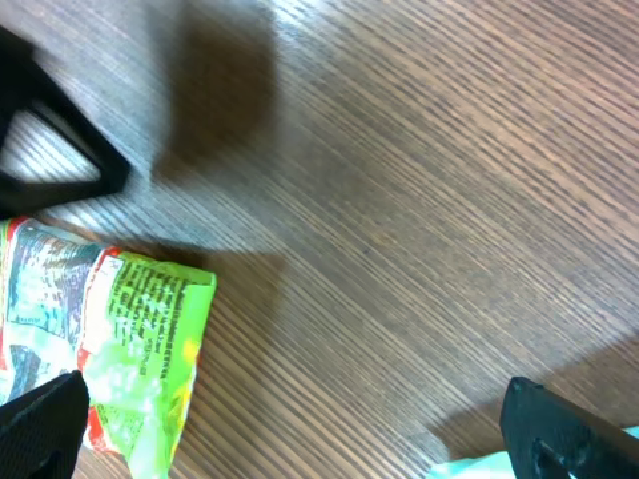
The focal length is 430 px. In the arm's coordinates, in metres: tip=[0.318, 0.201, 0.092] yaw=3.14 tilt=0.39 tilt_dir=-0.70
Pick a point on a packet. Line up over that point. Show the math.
Packet: pixel (104, 308)
Spot straight below the gripper: (365, 276)
Offset right in the picture ≈ -0.114 m
Offset up in the picture ≈ -0.016 m
Picture right, in the arm's axes = (cos(yaw), sin(yaw)) = (cos(3.14), sin(3.14)) = (-1.000, 0.002)
Picture up, in the arm's axes = (-sin(yaw), cos(yaw)) = (-0.002, -1.000)
Move = offset right × picture right + offset up × picture up = -0.114 × (-1.000, 0.002) + (-0.016) × (-0.002, -1.000) = (0.114, 0.016) m
Target = tip + move = (0.318, 0.201) + (0.114, 0.016) = (0.432, 0.217) m
Length of the move = √(0.114² + 0.016²) = 0.115 m
Already lined up (within 0.02 m)? 0.115 ≥ 0.02, so no
